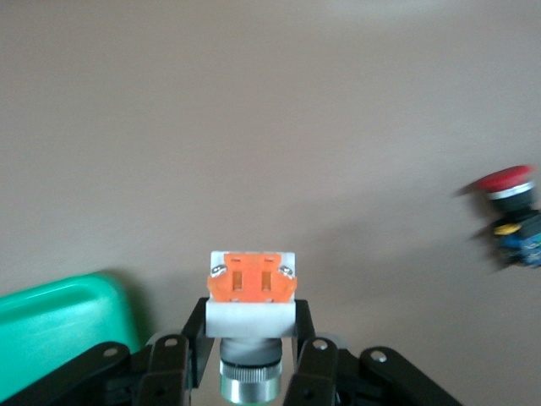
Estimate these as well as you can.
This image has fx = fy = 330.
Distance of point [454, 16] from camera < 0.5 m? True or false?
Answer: True.
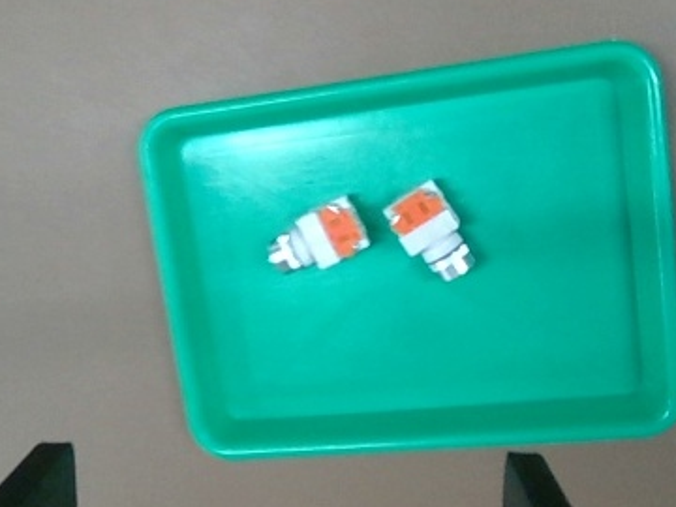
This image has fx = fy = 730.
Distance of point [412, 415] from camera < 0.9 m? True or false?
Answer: True.
